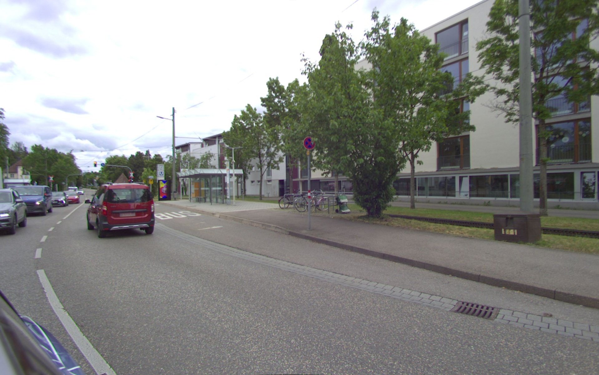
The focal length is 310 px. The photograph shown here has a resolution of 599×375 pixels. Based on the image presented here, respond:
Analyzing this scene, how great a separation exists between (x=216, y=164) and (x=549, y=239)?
54347 mm

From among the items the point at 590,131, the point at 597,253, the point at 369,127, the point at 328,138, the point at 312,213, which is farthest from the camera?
the point at 590,131

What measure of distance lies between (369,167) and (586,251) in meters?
6.34

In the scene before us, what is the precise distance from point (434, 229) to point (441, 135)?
295 centimetres

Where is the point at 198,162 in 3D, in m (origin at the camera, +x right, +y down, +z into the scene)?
(-17.04, -4.06, 55.08)

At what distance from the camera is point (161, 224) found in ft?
33.0

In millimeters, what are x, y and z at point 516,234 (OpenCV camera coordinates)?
(5309, 1115, 7452)

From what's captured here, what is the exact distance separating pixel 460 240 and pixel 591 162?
13830mm

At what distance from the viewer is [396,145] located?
38.9 feet

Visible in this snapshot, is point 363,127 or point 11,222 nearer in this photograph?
point 363,127

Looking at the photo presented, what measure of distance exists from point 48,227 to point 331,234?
11815 mm

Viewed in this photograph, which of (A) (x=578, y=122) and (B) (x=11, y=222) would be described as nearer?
(B) (x=11, y=222)

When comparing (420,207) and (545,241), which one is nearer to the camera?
(545,241)

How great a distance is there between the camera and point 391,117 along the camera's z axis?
10.0m

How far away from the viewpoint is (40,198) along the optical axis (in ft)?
63.0

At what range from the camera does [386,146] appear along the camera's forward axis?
469 inches

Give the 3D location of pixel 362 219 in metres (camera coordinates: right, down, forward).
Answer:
(2.59, 1.22, 11.81)

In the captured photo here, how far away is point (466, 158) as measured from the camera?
82.0 ft

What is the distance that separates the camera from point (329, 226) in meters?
10.6

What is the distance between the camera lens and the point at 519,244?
23.4ft

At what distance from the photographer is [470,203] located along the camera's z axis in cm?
2081

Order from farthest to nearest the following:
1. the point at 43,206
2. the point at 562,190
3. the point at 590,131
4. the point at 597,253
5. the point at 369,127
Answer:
the point at 562,190
the point at 43,206
the point at 590,131
the point at 369,127
the point at 597,253

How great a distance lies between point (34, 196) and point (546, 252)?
24793 millimetres
